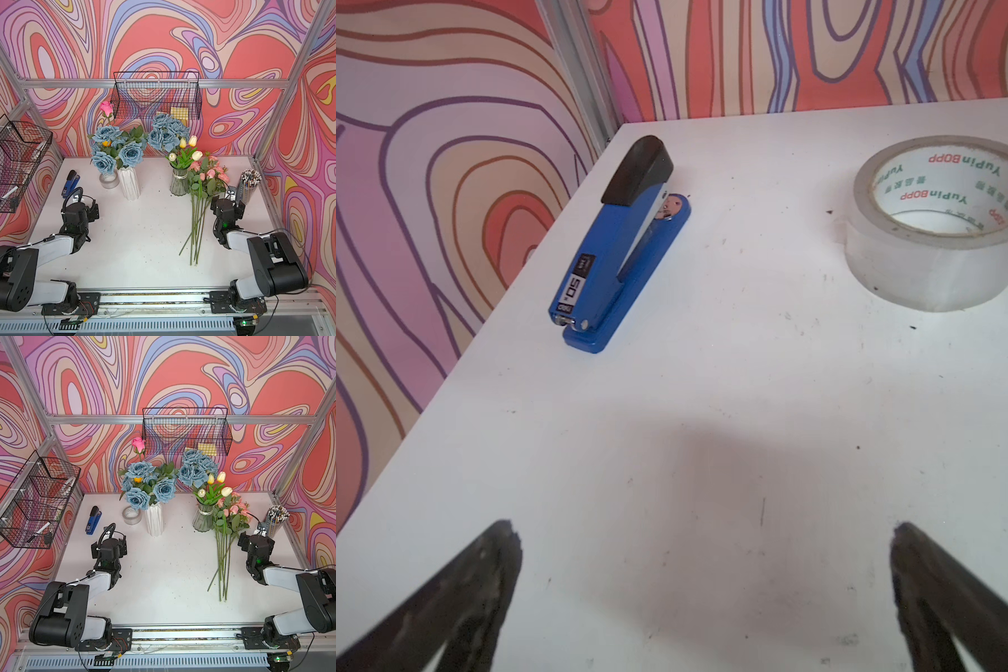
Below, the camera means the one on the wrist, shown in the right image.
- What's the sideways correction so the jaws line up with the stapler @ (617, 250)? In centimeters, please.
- Left by 5.4 centimeters.
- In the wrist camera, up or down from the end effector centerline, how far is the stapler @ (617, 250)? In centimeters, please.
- Up by 1.9 centimeters.
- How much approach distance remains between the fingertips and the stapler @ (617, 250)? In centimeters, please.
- Approximately 18.7 centimeters.
